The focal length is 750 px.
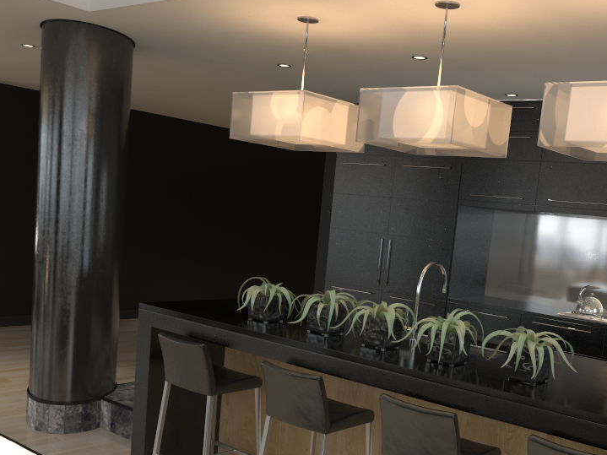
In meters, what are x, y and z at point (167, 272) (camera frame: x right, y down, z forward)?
(-1.89, 0.64, 10.55)

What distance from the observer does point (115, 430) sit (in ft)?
17.1

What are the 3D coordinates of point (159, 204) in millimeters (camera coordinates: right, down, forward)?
(-1941, -293, 10371)

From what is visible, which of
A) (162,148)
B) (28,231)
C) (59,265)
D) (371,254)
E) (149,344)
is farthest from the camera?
(162,148)

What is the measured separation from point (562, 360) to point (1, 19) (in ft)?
13.8

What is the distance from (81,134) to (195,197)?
5738mm

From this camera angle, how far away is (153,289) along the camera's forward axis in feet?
34.1

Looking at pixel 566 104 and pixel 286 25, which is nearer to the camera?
pixel 566 104

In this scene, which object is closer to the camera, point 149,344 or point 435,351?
point 435,351

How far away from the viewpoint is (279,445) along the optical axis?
172 inches

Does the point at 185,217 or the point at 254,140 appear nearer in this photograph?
the point at 254,140

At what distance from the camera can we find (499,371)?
10.5 feet

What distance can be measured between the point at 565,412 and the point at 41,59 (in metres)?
4.14

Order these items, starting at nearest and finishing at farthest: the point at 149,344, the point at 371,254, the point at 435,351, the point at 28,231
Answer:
the point at 435,351 → the point at 149,344 → the point at 371,254 → the point at 28,231

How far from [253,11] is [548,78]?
7.05ft

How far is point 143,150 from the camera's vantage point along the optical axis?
1011 centimetres

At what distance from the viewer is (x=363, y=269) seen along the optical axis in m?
7.15

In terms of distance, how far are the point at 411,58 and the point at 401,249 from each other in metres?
2.24

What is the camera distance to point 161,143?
10327 millimetres

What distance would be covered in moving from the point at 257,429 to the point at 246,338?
690mm

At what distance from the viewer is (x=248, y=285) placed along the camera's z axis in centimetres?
1174

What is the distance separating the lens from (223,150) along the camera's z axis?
1114cm

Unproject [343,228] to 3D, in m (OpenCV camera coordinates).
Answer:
(0.39, 0.01, 7.34)
